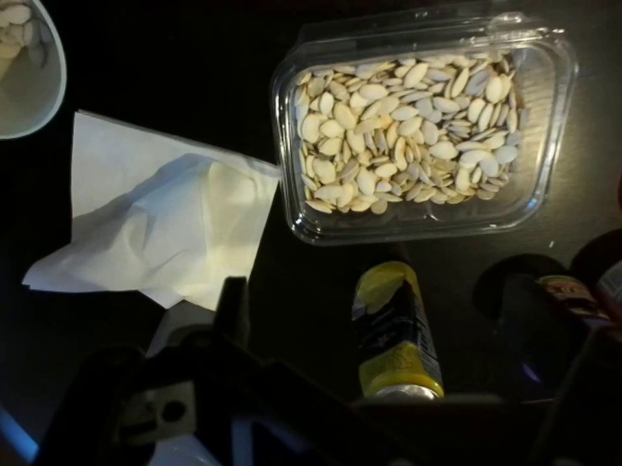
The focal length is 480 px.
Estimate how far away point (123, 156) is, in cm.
39.0
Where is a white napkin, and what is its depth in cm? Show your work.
Location: (173, 196)
Opposite edges: (72, 204), (255, 253)
Size in the image = √((255 - 72)² + (253 - 204)²) = 189 px
Actual size ≈ 16.6 cm
Distance from the camera = focal length · actual size / size in the image = 480 · 16.6 / 189 = 42.2 cm
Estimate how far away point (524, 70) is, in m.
0.300
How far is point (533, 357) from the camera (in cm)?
14.1
